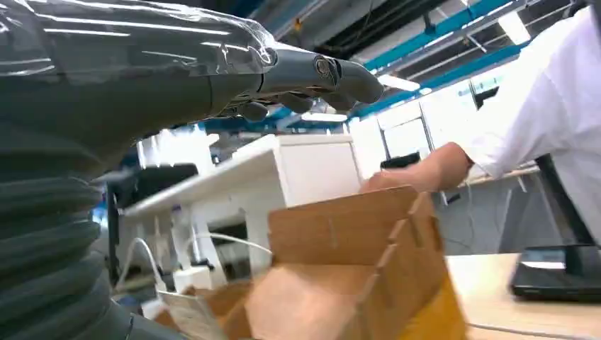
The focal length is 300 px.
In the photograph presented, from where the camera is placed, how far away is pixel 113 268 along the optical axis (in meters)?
1.021
